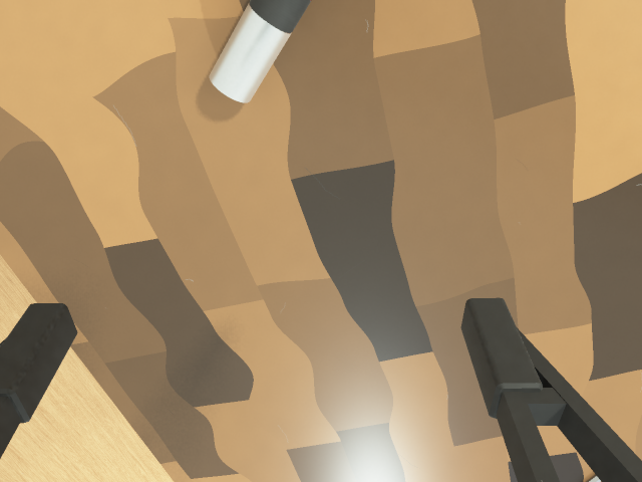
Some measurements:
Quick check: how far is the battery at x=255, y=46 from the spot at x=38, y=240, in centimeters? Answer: 12.3 cm
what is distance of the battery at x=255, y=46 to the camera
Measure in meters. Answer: 0.143 m
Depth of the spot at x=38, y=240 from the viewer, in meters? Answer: 0.201 m
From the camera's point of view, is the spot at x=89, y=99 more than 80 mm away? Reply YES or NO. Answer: YES
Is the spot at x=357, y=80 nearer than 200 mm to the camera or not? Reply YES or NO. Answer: YES
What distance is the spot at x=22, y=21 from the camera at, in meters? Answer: 0.155 m
